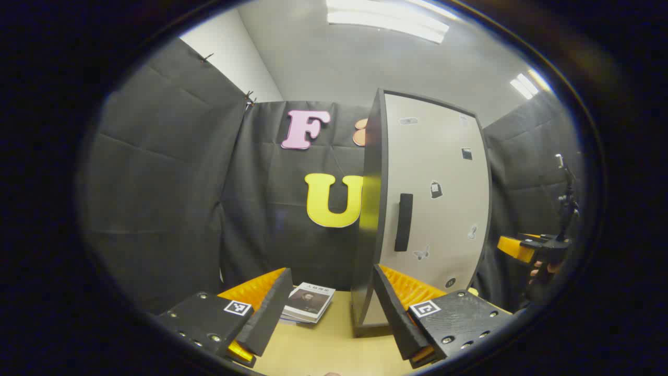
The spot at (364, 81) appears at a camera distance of 182.0 centimeters.
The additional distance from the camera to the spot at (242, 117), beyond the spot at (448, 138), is 55.9 centimeters.
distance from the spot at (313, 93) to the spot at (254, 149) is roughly 202.3 centimeters
